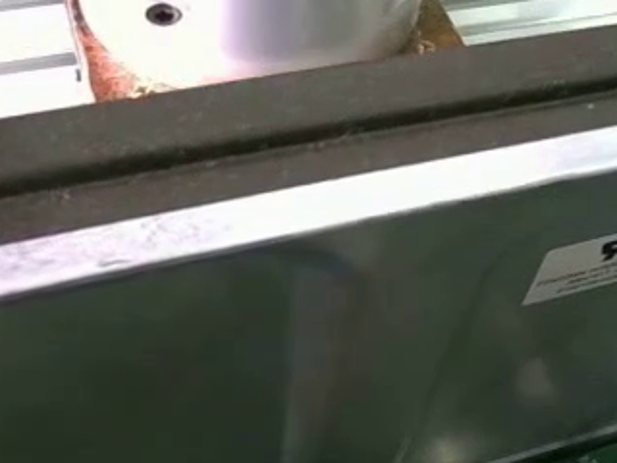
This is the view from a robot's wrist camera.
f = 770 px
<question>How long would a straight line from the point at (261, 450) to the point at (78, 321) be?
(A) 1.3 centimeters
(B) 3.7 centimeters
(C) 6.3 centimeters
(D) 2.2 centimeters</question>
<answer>C</answer>
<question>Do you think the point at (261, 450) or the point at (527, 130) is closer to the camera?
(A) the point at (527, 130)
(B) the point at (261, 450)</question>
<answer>A</answer>
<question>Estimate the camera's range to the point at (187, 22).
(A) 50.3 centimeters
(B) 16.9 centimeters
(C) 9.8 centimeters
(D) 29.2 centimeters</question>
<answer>D</answer>
